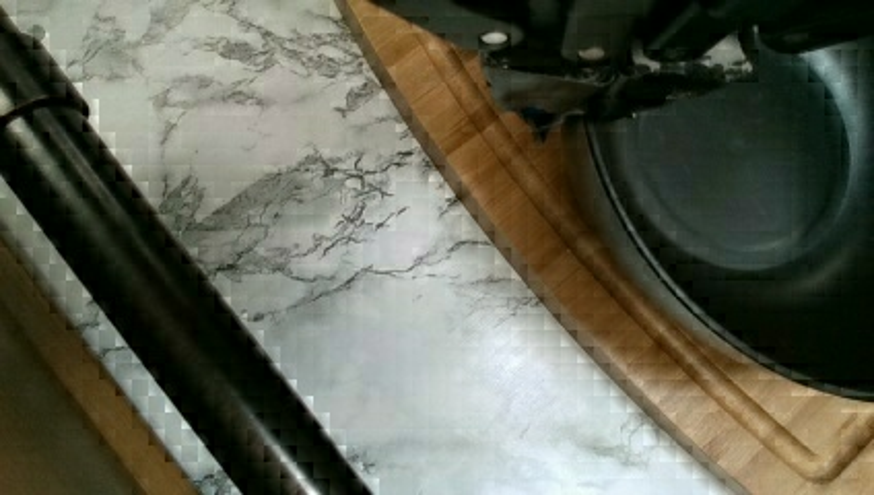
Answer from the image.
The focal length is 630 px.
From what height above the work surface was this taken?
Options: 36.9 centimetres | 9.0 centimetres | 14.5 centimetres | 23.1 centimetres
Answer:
23.1 centimetres
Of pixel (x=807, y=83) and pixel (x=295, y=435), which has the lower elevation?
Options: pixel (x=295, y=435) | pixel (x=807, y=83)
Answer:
pixel (x=807, y=83)
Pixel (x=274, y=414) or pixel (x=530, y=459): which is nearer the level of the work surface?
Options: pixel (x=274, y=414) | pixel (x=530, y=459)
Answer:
pixel (x=530, y=459)
